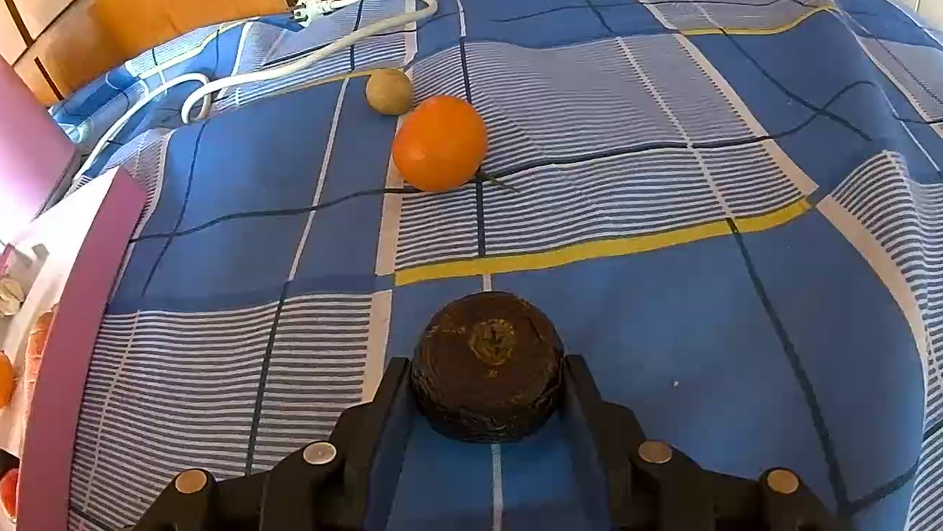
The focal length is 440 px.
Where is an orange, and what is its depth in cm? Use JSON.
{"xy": [440, 142], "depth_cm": 16.7}
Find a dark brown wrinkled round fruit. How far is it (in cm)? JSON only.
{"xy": [488, 357], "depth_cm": 10.8}
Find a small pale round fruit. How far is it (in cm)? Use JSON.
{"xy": [388, 87], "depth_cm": 21.8}
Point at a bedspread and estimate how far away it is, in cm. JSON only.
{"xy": [791, 224], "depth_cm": 14.0}
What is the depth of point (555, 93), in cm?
21.0
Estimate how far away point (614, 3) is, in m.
0.271
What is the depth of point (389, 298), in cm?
15.3
